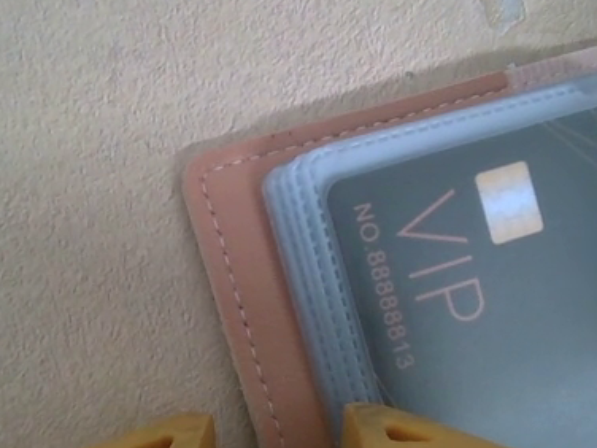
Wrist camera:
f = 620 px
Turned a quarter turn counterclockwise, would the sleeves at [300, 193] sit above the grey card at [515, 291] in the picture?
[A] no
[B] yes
[A] no
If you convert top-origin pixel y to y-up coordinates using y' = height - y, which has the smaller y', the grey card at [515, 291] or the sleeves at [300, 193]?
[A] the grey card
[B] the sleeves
[A] the grey card
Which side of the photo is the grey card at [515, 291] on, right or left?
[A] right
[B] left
[A] right
